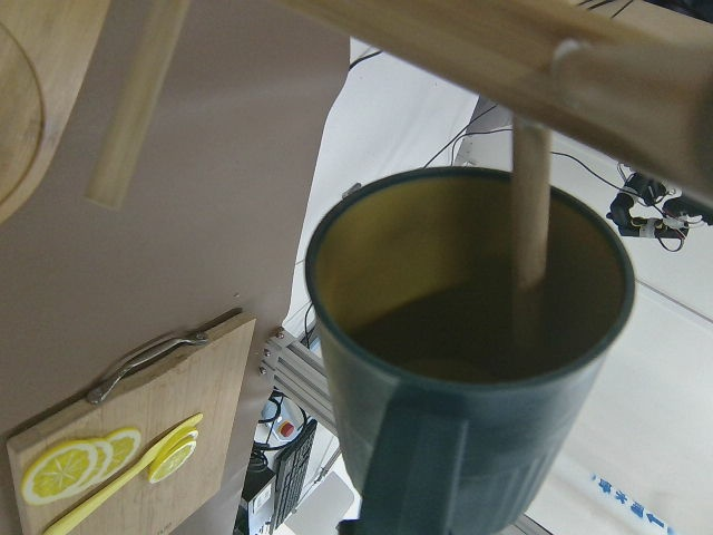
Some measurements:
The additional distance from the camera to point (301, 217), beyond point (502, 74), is 43.3cm.
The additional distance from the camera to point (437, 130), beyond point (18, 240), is 70.9cm.
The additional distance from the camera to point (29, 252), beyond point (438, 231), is 14.8cm.
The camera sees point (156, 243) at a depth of 39.2cm.
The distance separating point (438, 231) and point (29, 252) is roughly 26.5cm.
